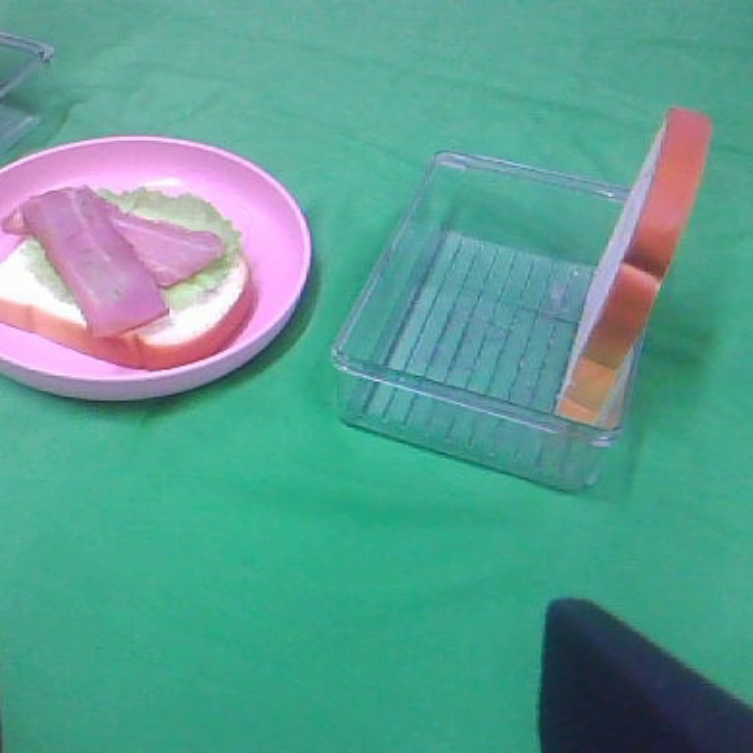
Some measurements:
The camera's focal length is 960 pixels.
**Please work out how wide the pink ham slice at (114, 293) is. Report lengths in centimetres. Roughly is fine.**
About 4cm

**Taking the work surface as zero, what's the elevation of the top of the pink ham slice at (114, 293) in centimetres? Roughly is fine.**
About 4cm

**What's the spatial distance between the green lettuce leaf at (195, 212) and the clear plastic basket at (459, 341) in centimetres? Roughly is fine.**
About 16cm

